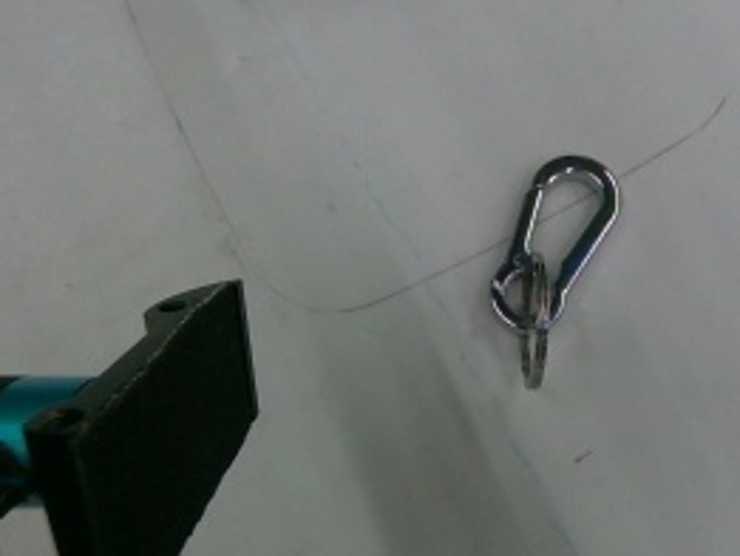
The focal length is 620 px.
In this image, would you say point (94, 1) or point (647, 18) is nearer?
point (647, 18)

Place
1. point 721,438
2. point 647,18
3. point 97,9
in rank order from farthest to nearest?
point 97,9, point 647,18, point 721,438

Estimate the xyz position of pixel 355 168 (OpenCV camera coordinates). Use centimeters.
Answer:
(-0.3, -2.9, 16.4)

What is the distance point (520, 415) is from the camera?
0.14m

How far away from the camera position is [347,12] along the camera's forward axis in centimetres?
17.8

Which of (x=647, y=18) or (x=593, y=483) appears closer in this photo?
(x=593, y=483)

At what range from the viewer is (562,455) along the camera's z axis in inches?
5.38

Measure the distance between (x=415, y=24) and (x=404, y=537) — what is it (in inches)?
5.29

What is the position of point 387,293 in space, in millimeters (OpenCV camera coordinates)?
(5, 4, 154)

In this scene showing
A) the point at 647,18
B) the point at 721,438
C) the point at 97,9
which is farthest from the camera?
the point at 97,9

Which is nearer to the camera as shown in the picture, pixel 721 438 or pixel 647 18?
pixel 721 438

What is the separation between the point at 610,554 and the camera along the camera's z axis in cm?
13.0

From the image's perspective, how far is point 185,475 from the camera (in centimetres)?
8.2

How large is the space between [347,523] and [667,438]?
7.6 cm

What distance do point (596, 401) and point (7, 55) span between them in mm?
187

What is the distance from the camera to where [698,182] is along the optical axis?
5.84 inches

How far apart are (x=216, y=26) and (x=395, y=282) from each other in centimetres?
9.2

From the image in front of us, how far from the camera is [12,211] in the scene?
0.18 meters

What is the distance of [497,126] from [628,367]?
7.1cm

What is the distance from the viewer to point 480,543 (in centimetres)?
13.5

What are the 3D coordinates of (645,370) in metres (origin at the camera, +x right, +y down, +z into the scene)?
(0.065, 0.022, 0.139)

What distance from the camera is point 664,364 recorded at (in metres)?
0.14

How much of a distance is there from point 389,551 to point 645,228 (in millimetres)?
98
